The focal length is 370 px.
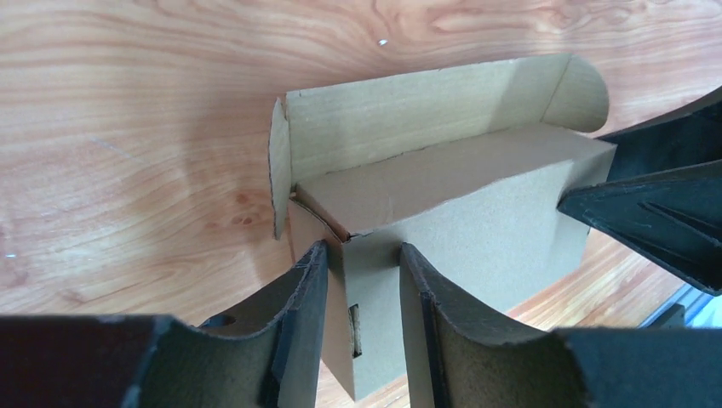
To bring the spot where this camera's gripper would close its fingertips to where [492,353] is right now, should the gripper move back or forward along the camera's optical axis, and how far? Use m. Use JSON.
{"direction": "back", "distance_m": 0.107}

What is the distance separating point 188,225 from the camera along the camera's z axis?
16.8cm

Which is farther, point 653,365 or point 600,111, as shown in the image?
point 600,111

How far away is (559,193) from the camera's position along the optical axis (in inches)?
7.81

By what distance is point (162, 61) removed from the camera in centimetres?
15.4

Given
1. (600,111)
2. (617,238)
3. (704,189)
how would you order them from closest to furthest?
(704,189) → (617,238) → (600,111)

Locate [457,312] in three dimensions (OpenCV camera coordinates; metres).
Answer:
(0.020, 0.023, 0.081)

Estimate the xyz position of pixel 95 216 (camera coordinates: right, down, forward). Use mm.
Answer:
(-111, 4, 149)

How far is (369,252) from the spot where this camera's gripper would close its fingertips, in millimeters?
8

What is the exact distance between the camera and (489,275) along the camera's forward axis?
0.620ft

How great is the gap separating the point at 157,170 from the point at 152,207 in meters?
0.02

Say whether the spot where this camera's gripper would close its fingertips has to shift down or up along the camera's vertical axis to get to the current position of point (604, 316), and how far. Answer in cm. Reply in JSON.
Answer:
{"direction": "down", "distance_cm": 10.3}

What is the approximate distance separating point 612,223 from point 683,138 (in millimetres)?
72

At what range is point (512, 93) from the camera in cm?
21.3

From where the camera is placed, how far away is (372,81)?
161 millimetres

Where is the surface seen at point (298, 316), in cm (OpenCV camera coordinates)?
(-1.5, 2.4, 8.0)

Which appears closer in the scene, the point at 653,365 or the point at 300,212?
the point at 653,365

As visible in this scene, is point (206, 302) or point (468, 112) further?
point (468, 112)

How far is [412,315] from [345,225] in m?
0.05

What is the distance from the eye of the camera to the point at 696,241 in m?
0.18

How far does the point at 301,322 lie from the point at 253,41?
0.481 ft

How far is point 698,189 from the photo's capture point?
166mm

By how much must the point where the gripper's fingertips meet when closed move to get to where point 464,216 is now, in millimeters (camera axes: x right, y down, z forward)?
(44, -14, 15)

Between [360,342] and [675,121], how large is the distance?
0.696 feet

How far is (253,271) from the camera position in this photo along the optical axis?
0.613ft

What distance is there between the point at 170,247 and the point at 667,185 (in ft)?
0.76

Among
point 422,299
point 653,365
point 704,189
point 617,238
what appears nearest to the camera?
point 653,365
